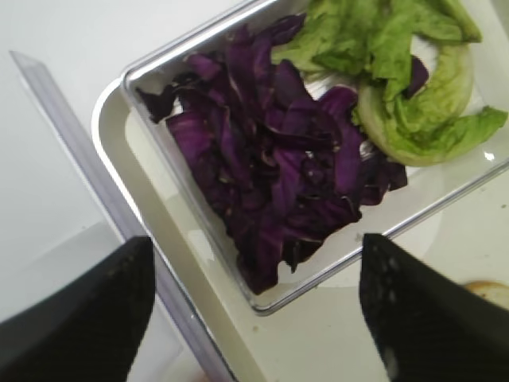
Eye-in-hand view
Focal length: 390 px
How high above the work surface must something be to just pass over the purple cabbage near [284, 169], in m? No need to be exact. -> 0.03 m
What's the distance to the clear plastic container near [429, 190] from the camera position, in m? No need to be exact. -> 0.24 m
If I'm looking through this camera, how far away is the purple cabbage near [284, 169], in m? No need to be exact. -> 0.21 m
